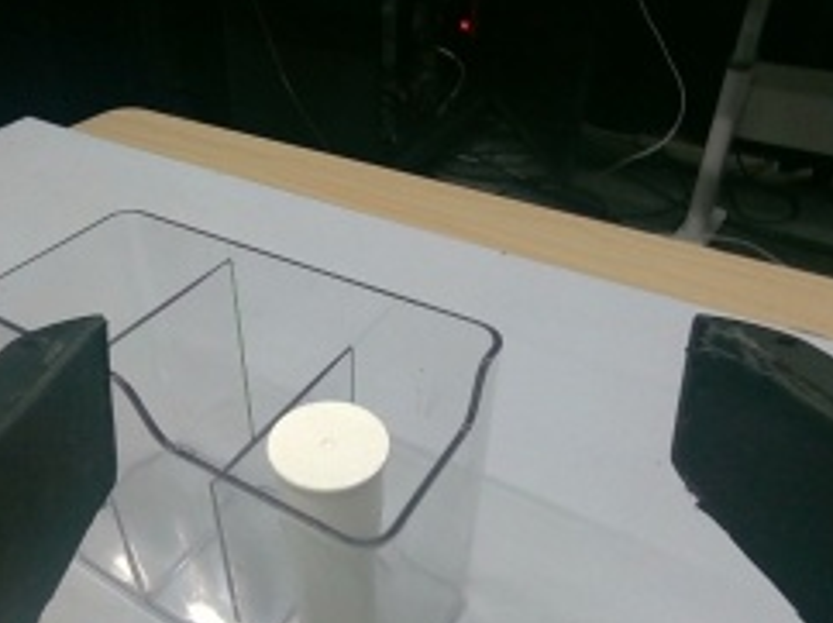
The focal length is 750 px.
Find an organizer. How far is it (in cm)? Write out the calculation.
Pixel: (249, 335)
Edges: (161, 615), (281, 256)
Apparent span = sqrt((281 - 161)^2 + (615 - 256)^2) = 379 px
Physical span ≈ 11.2 cm
Depth = focal length * physical span / apparent span = 750 * 11.2 / 379 = 22.2 cm
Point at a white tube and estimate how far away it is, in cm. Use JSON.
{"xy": [328, 442], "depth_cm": 17.9}
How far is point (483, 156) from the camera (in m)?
1.86
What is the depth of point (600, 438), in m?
0.28
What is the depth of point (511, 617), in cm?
22.3
